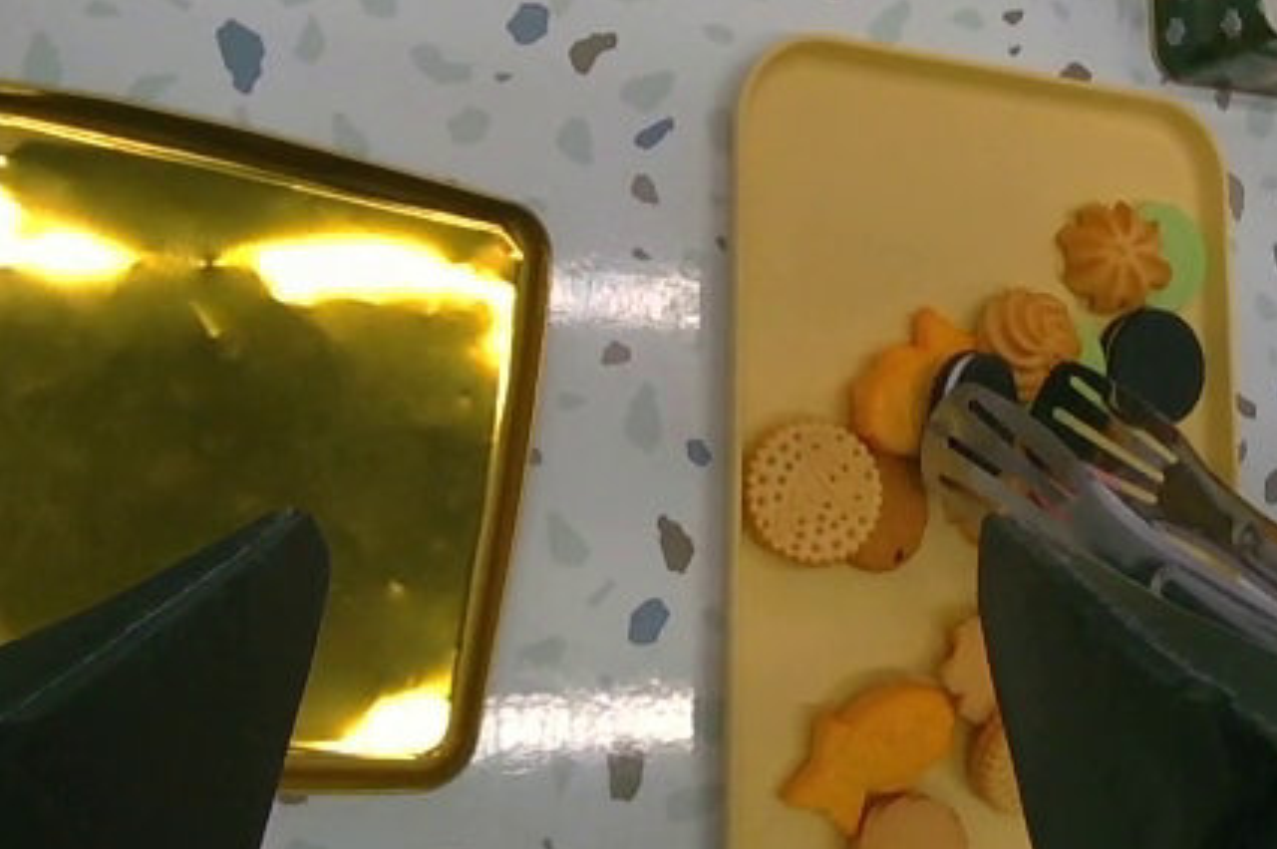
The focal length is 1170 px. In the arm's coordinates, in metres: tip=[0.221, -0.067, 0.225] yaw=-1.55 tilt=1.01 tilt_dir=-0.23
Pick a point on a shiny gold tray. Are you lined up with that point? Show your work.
Shiny gold tray: at (136, 330)
Where the gripper would land, going straight down: (401, 501)
Gap right in the image ~ -0.073 m
Gap up in the image ~ 0.047 m
Image right, in the arm's axes = (cos(yaw), sin(yaw)) = (cos(-1.55), sin(-1.55)) = (0.021, -1.000)
Image up, in the arm's axes = (-sin(yaw), cos(yaw)) = (1.000, 0.021)
Move = gap right * image right + gap up * image up = -0.073 * (0.021, -1.000) + 0.047 * (1.000, 0.021) = (0.045, 0.074) m
Target = tip + move = (0.221, -0.067) + (0.045, 0.074) = (0.266, 0.007) m
Length of the move = sqrt(0.045**2 + 0.074**2) = 0.087 m
Lined up (within 0.02 m)? 0.087 >= 0.02, so no
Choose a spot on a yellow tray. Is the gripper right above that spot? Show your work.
Yellow tray: at (907, 180)
Where the gripper would land, going straight down: (401, 501)
Gap right in the image ~ 0.176 m
Gap up in the image ~ 0.114 m
Image right, in the arm's axes = (cos(yaw), sin(yaw)) = (cos(-1.55), sin(-1.55)) = (0.021, -1.000)
Image up, in the arm's axes = (-sin(yaw), cos(yaw)) = (1.000, 0.021)
Move = gap right * image right + gap up * image up = 0.176 * (0.021, -1.000) + 0.114 * (1.000, 0.021) = (0.118, -0.174) m
Target = tip + move = (0.221, -0.067) + (0.118, -0.174) = (0.339, -0.241) m
Length of the move = sqrt(0.118**2 + (-0.174)**2) = 0.210 m
Lined up (within 0.02 m)? 0.210 >= 0.02, so no
